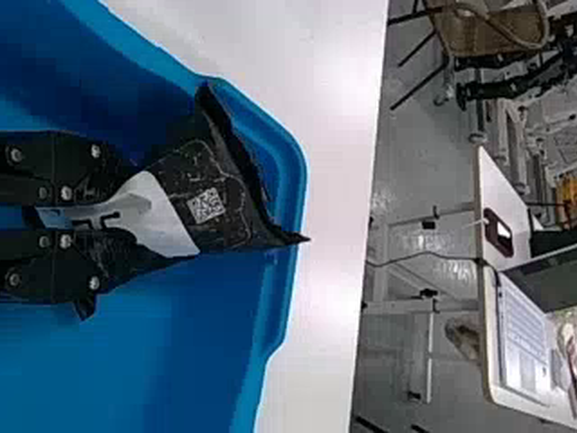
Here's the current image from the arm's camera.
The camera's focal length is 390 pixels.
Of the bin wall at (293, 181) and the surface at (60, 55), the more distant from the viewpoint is the bin wall at (293, 181).
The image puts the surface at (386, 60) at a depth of 233.7 cm.
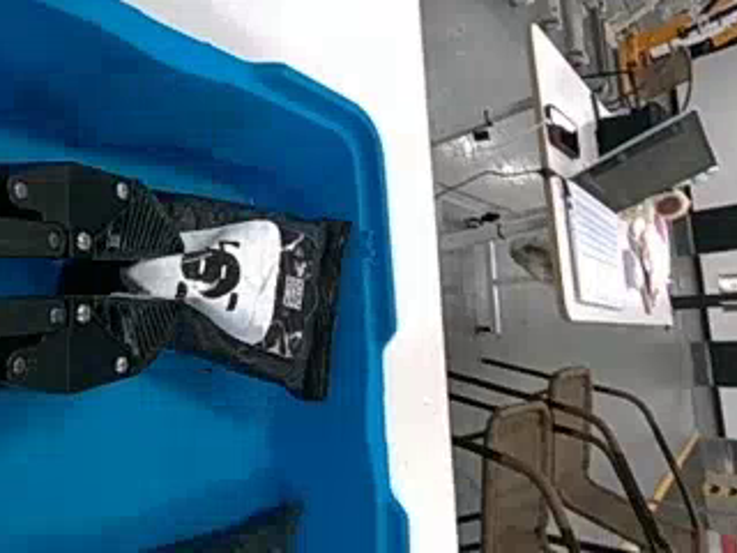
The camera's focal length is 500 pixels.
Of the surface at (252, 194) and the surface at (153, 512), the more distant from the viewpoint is the surface at (252, 194).
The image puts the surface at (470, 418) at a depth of 211.5 cm.
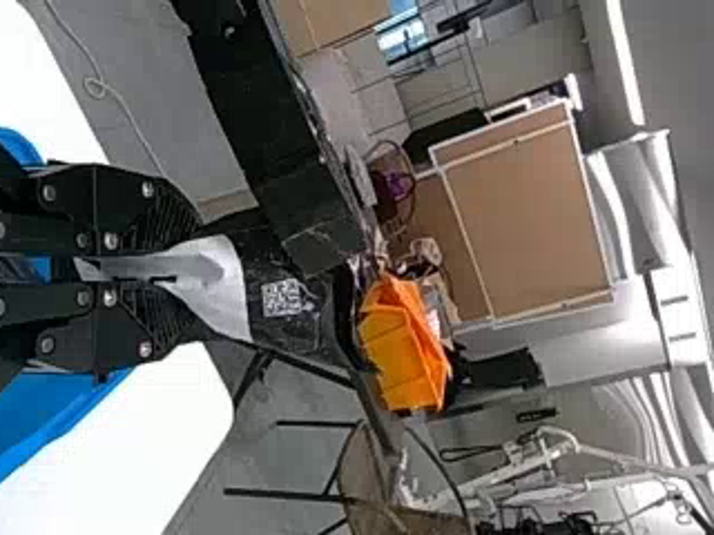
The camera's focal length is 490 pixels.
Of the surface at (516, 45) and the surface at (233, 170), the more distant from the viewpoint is the surface at (516, 45).
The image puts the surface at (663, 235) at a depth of 371.8 cm.
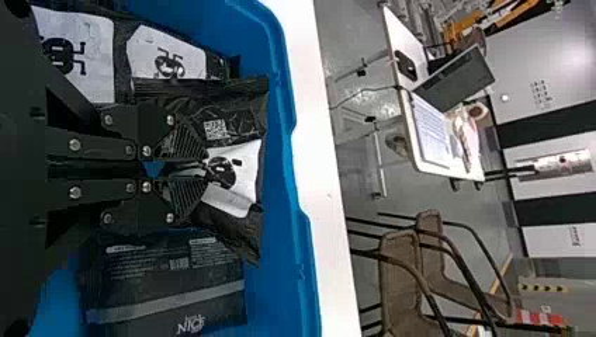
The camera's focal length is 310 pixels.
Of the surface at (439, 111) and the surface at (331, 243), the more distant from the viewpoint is the surface at (439, 111).
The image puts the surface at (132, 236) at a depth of 20.4 cm.
